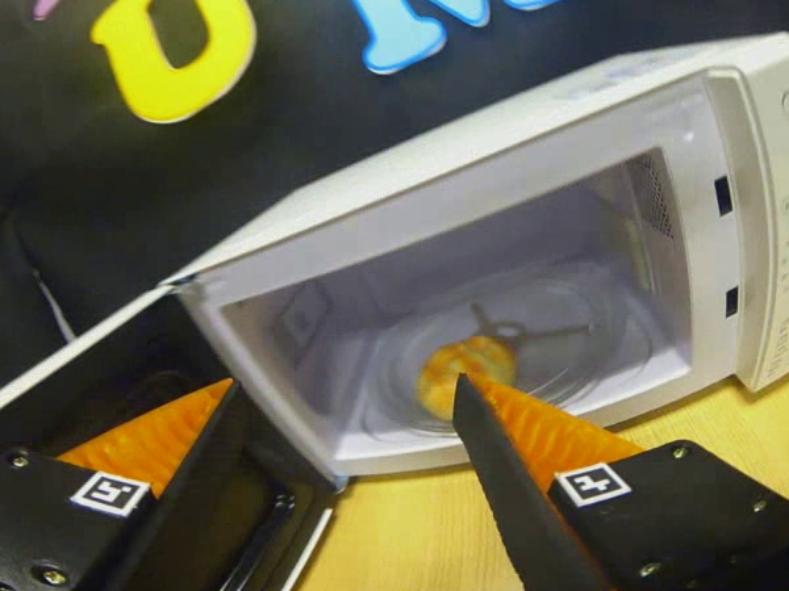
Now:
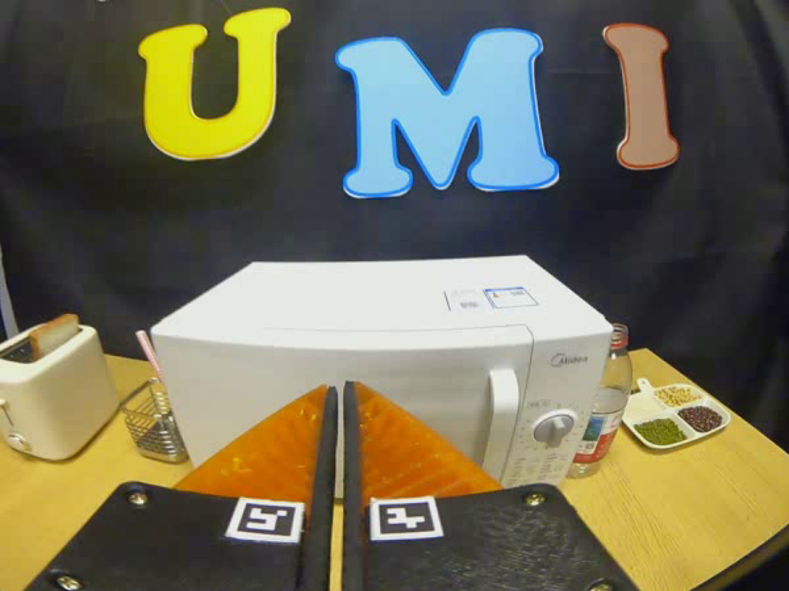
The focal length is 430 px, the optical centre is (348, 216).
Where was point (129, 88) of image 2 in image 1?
[99, 79]
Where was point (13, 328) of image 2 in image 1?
hidden
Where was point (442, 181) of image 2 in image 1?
[478, 16]
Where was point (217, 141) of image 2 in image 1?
[209, 80]
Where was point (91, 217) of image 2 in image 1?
[120, 224]
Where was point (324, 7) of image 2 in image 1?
out of view
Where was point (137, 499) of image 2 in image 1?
on the gripper
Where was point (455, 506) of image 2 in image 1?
on the gripper
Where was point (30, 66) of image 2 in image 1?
[3, 108]
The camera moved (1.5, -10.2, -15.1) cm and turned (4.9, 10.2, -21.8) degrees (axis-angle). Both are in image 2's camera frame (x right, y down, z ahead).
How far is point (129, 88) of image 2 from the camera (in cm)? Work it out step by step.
Match in image 1: (99, 79)
Lens distortion: too large to triangulate
Depth ≈ 72.1 cm
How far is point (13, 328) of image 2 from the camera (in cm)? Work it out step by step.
Match in image 1: hidden, so can't triangulate
Depth ≈ 79.6 cm
